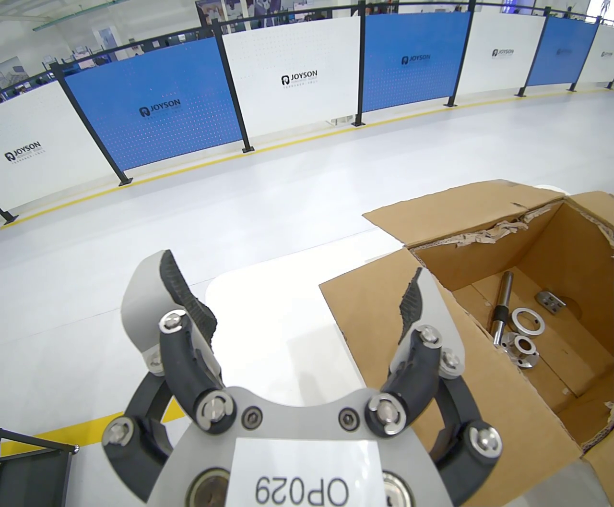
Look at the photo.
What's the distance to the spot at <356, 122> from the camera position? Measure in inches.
112.4 in.
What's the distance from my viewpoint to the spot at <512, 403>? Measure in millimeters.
166 mm.
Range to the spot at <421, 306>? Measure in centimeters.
9.6 cm.
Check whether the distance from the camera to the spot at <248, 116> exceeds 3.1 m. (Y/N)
N.
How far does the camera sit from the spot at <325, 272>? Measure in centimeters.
47.9 cm.
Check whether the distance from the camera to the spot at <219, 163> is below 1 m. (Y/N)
N.
